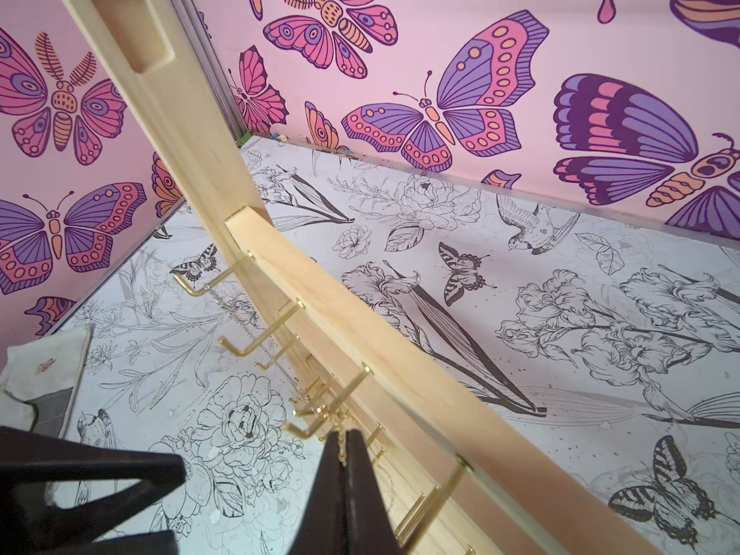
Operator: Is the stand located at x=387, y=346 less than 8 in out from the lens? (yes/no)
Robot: yes
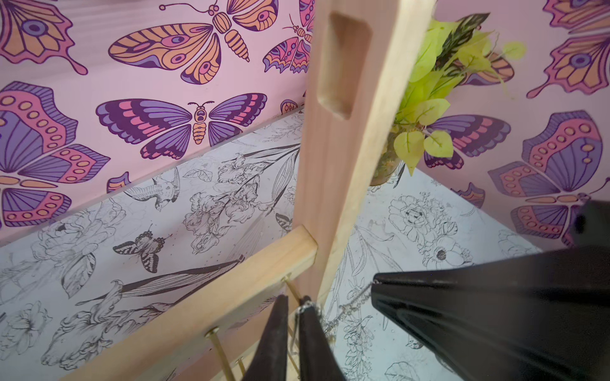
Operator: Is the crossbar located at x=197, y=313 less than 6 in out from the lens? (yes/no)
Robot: yes
